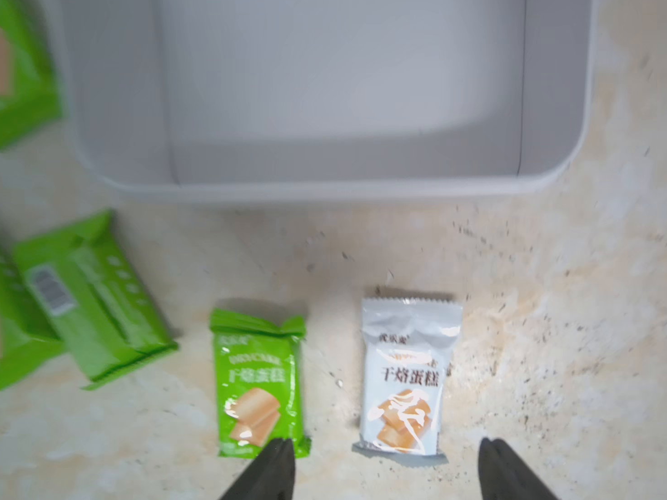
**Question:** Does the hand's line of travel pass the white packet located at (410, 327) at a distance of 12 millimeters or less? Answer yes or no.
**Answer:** no

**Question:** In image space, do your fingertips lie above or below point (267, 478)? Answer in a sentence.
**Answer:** The fingertips appear above point (267, 478) in the 2D image.

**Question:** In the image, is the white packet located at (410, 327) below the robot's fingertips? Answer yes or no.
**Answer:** No.

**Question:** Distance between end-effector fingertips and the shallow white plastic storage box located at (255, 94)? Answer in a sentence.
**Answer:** The straight-line distance between the gripper tips and the shallow white plastic storage box located at (255, 94) is 15.6 centimeters.

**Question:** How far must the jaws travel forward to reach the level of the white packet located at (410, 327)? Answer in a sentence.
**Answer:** Along where the gripper points, the separation between its tips and the white packet located at (410, 327) is 7.4 centimeters.

